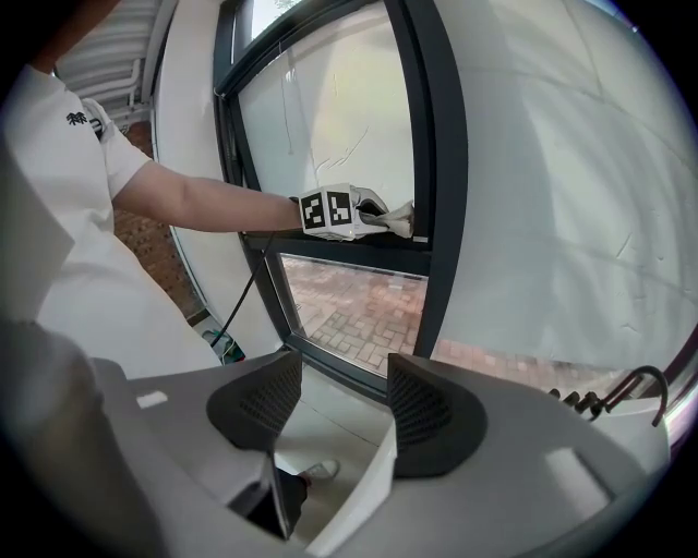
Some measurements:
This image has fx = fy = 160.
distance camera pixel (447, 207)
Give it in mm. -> 273 millimetres.
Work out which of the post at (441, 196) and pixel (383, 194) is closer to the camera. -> The post at (441, 196) is closer to the camera.
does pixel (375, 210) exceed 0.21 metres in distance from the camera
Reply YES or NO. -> YES.
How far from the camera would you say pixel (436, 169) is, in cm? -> Maybe 25.0 centimetres.
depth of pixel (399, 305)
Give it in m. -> It's about 1.592 metres away.
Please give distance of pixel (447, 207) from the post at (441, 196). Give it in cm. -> The distance is about 2.4 centimetres.
